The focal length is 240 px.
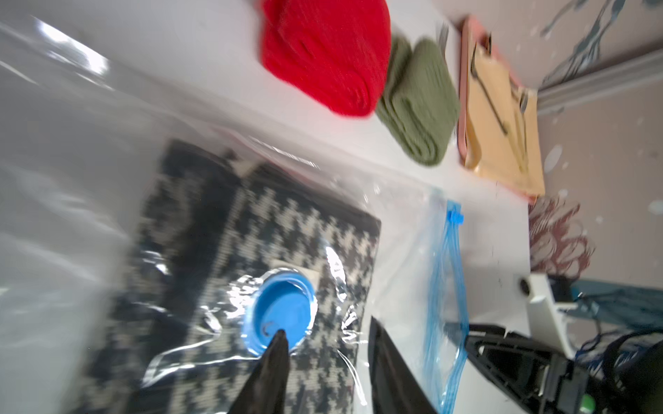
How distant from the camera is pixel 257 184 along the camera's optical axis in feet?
0.498

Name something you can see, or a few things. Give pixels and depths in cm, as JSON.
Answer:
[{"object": "houndstooth scarf", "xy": [285, 223], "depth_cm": 16.3}, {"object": "round blue valve cap", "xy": [282, 311], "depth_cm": 15.9}]

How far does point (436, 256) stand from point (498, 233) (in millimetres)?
237

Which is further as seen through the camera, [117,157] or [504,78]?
[504,78]

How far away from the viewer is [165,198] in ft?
0.417

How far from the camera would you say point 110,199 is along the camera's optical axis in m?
0.141

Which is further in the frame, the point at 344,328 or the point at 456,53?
the point at 456,53

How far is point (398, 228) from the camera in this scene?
0.983 ft

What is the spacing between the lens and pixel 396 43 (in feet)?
0.902

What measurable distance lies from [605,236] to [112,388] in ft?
2.737

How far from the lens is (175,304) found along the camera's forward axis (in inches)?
4.97

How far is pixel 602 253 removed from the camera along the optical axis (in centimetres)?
53.7

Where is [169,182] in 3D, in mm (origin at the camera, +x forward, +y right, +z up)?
(128, -88, 13)

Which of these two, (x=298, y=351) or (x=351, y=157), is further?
(x=351, y=157)

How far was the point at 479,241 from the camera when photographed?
0.431m

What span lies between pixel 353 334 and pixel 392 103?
0.223 m

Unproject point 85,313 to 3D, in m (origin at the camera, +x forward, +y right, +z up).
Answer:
(0.133, -0.140, -0.057)
